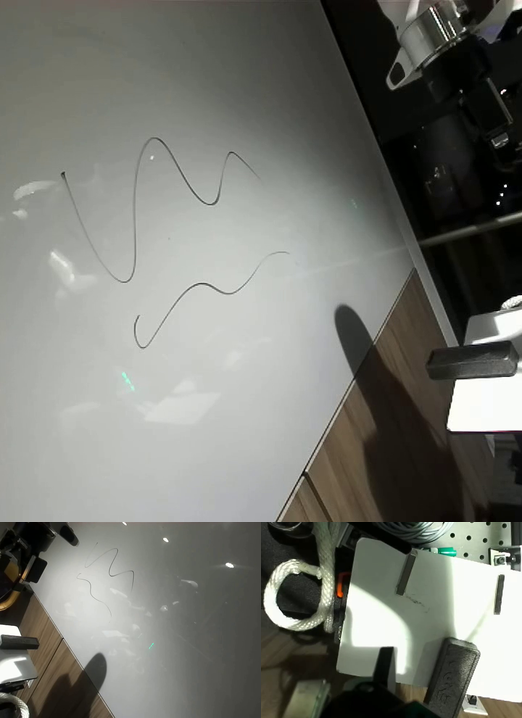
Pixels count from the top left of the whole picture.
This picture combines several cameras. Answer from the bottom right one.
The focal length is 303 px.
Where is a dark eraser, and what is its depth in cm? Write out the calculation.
Pixel: (451, 679)
Edges: (432, 673), (468, 685)
Size in pixels = sqrt((468 - 432)^2 + (685 - 673)^2) = 38 px
Real size ≈ 5.5 cm
Depth = focal length * real size / size in pixels = 303 * 5.5 / 38 = 43.9 cm
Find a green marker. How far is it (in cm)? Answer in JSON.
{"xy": [446, 551], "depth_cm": 44.9}
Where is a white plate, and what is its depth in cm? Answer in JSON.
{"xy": [515, 650], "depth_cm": 46.6}
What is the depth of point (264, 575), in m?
0.459
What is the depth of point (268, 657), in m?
1.110
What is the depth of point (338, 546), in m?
0.415
